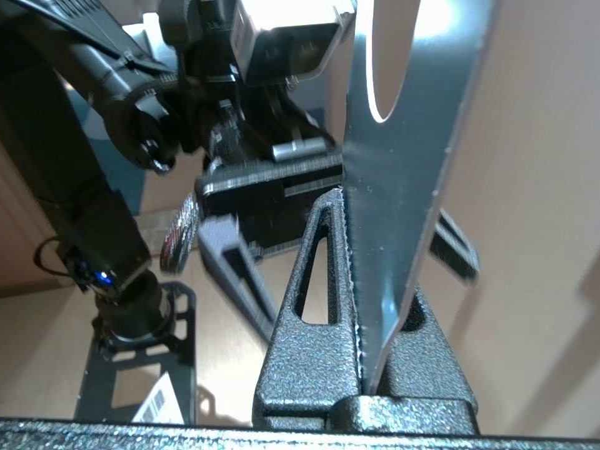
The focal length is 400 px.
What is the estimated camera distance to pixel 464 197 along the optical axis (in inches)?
22.51

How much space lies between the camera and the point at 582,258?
389 millimetres

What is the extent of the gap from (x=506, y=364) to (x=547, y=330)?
0.12m

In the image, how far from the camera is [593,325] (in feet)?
1.29

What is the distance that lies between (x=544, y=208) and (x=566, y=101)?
0.11 m

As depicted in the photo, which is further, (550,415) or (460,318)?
(460,318)

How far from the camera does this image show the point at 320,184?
0.21m

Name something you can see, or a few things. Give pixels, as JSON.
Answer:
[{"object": "card", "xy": [398, 207]}]

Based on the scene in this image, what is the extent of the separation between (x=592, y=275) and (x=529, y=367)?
19.0 centimetres

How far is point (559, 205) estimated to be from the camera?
40.1 centimetres

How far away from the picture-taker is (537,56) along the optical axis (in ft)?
1.26

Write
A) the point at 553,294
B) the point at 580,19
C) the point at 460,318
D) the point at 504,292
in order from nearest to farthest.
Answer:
1. the point at 580,19
2. the point at 553,294
3. the point at 504,292
4. the point at 460,318

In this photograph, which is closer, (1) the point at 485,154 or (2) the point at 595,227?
(2) the point at 595,227

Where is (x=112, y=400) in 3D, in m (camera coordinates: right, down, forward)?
(-0.262, 0.245, 0.567)

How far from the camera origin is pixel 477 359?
0.64m

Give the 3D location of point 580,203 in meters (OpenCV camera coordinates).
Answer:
(0.265, -0.020, 0.376)

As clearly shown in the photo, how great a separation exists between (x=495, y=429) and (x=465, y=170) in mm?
417

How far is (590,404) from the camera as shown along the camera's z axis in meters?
0.42
